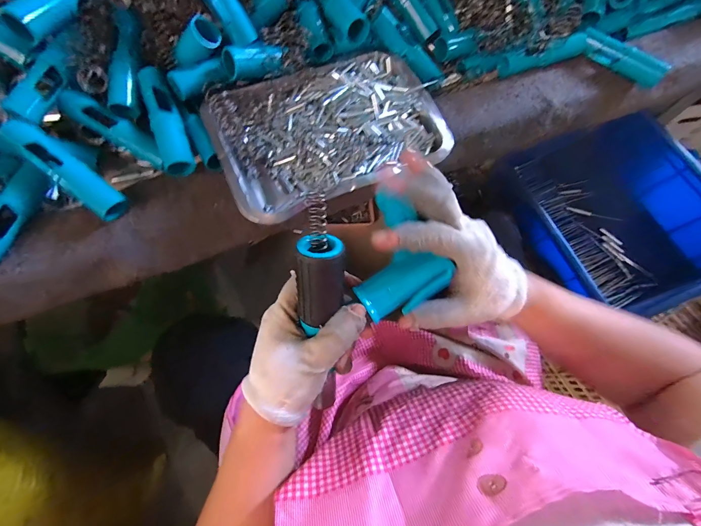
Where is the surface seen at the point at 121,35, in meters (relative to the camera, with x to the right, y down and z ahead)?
(-0.253, -0.251, 0.347)

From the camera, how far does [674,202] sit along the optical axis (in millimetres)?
633

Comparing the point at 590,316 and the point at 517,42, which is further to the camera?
the point at 517,42

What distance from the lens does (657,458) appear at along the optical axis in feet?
0.63

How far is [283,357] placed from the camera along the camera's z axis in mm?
225

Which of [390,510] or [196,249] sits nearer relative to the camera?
[390,510]

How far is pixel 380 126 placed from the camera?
37.2cm

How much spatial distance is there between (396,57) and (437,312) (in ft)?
1.13

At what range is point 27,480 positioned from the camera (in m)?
0.49

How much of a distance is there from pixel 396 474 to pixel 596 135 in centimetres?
75.5

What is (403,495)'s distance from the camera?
211mm

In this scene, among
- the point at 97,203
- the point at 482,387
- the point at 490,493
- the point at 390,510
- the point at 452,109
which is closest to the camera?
the point at 490,493

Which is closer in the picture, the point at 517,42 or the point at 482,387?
the point at 482,387

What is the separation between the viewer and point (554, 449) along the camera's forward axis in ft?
0.66

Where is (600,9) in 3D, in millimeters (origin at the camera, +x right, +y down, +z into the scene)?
(351, -357, 443)

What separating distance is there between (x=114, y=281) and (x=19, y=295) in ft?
0.27

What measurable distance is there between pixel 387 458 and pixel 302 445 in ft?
0.73

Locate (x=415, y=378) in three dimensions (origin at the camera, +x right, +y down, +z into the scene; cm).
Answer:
(9.1, 16.0, 43.9)

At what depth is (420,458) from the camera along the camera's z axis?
0.23 meters

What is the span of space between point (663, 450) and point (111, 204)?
50.4cm

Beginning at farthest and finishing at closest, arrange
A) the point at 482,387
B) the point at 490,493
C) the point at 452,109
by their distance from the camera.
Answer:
the point at 452,109
the point at 482,387
the point at 490,493

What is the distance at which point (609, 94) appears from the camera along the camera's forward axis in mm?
464

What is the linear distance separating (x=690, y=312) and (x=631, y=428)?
2.353 feet
